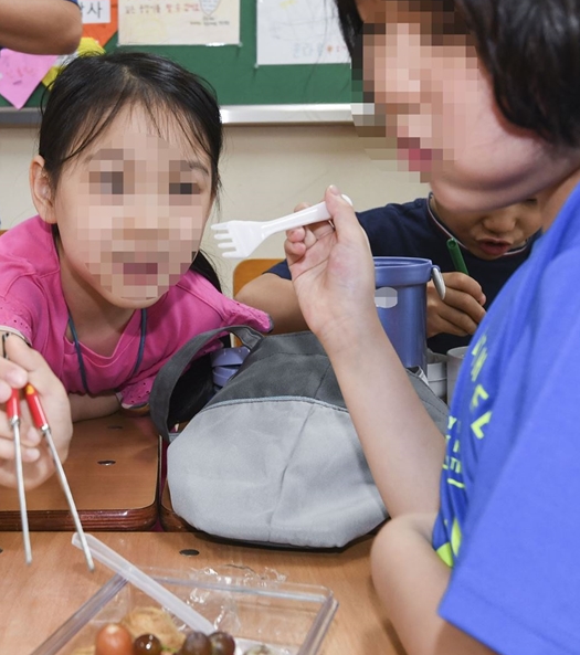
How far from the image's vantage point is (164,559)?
62cm

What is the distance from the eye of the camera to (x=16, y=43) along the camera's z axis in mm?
1419

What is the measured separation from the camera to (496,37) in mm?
412

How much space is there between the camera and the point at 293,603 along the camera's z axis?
0.51m

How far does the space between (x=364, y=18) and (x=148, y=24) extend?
169 cm

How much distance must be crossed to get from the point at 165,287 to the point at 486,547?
28.8 inches

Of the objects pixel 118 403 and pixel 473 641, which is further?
pixel 118 403

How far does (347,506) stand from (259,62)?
1.65 m

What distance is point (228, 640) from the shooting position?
18.0 inches

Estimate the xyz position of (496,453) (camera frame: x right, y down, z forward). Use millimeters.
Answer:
(95, 58, 358)

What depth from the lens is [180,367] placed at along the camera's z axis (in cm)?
76

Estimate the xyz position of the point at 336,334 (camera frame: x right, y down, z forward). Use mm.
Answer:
(42, 6, 703)

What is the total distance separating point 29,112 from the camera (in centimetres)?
206

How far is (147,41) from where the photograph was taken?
80.8 inches

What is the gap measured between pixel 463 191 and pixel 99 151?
21.7 inches

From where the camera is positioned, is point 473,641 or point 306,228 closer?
point 473,641

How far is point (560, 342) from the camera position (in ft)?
1.08

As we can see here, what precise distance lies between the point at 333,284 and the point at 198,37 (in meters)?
1.51

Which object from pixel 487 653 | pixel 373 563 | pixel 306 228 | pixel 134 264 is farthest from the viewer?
pixel 134 264

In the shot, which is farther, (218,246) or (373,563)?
(218,246)

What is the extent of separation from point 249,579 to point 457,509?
161 millimetres

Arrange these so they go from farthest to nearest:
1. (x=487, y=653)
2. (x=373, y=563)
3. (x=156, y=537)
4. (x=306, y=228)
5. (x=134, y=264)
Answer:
1. (x=134, y=264)
2. (x=306, y=228)
3. (x=156, y=537)
4. (x=373, y=563)
5. (x=487, y=653)

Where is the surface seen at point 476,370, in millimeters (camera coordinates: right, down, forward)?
(106, 24, 444)
